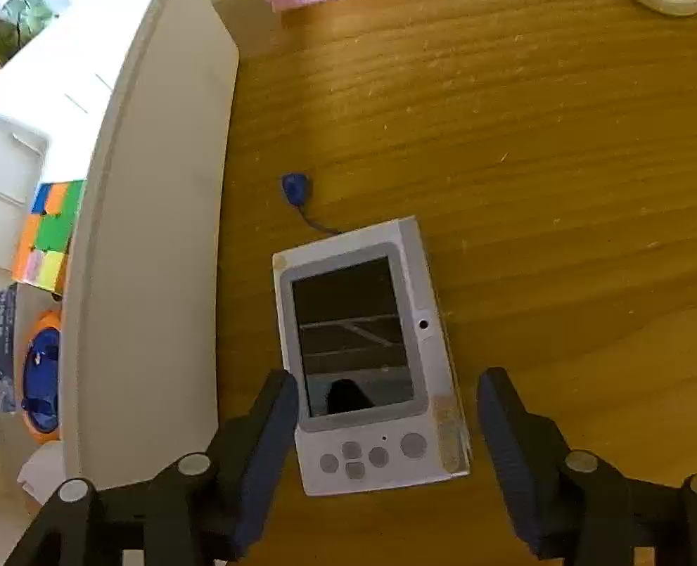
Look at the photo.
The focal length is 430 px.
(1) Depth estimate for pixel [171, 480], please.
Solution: 0.076 metres
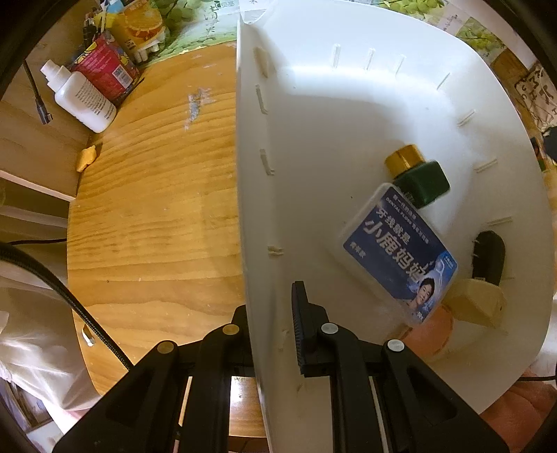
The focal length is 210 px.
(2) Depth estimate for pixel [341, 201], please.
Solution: 0.206 metres
